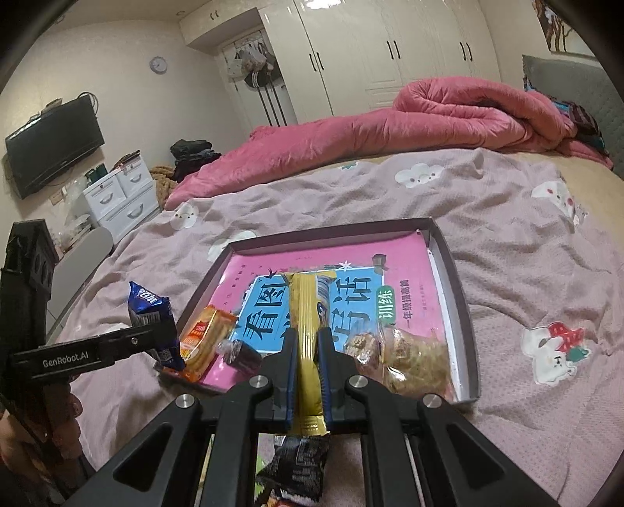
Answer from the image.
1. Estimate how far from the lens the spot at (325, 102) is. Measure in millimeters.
I'd estimate 2043 millimetres.
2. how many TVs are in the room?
just one
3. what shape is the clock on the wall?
The clock is round.
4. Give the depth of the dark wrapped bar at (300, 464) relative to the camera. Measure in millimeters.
Close to 129 millimetres.
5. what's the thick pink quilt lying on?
the bed
